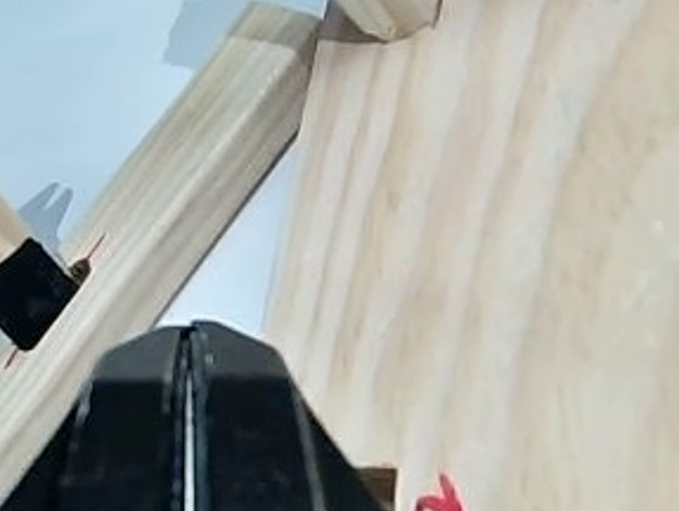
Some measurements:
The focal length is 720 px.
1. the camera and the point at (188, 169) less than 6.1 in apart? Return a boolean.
false
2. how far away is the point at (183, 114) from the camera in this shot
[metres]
0.222
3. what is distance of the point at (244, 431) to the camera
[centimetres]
7.0
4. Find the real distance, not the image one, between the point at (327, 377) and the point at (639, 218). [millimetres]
62
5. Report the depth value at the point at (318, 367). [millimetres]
153
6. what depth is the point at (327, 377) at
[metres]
0.150
